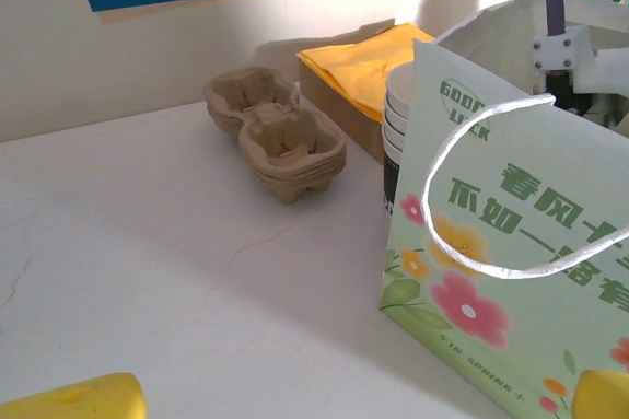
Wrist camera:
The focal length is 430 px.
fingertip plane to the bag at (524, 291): 6 inches
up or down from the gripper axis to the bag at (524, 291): down
